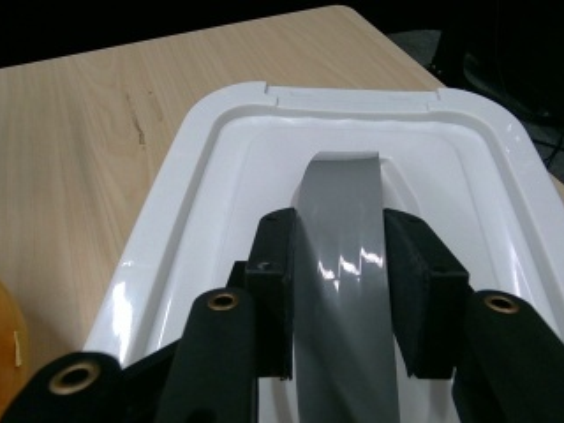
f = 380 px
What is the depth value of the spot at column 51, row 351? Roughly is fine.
25 cm from the camera.

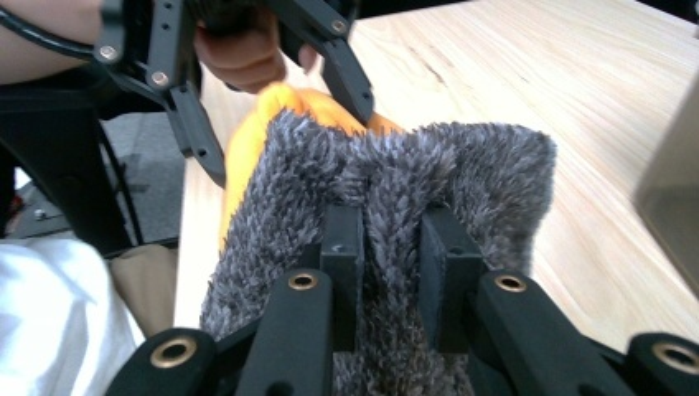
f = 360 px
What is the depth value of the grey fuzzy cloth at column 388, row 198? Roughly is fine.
9 cm from the camera.

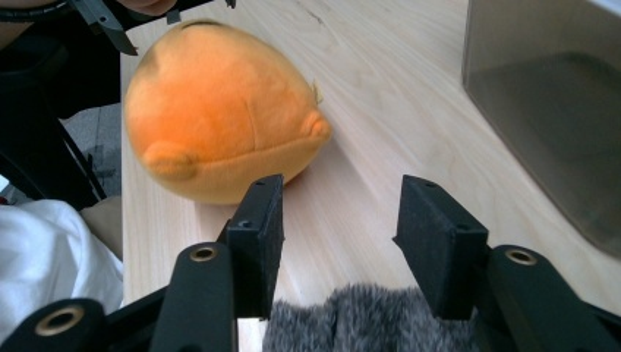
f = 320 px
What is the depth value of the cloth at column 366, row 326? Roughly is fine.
16 cm from the camera.

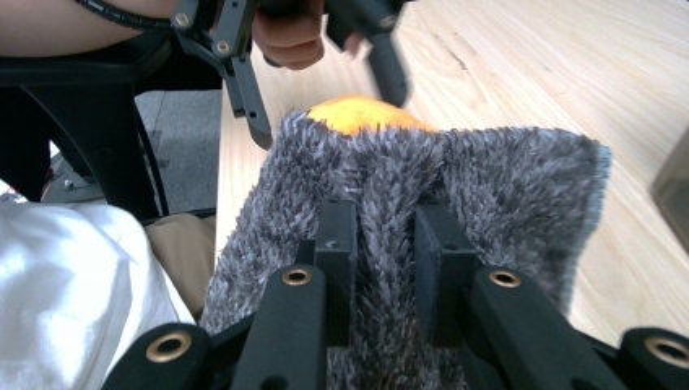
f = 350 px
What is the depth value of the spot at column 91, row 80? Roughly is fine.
34 cm from the camera.

